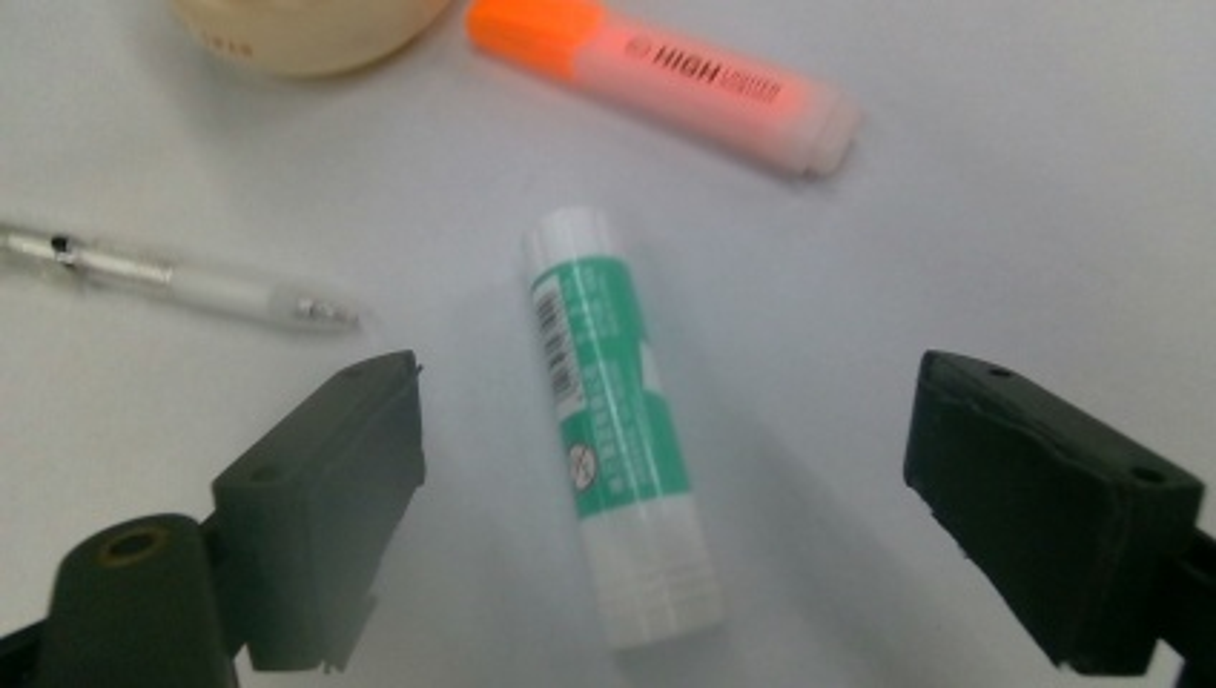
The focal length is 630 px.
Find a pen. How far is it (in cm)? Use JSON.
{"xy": [179, 282], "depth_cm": 17.5}
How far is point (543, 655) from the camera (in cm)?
14.0
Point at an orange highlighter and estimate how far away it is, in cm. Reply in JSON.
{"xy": [666, 78], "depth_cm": 17.2}
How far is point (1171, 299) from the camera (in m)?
0.152
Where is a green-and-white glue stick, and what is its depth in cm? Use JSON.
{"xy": [609, 431], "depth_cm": 13.0}
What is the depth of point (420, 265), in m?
0.176
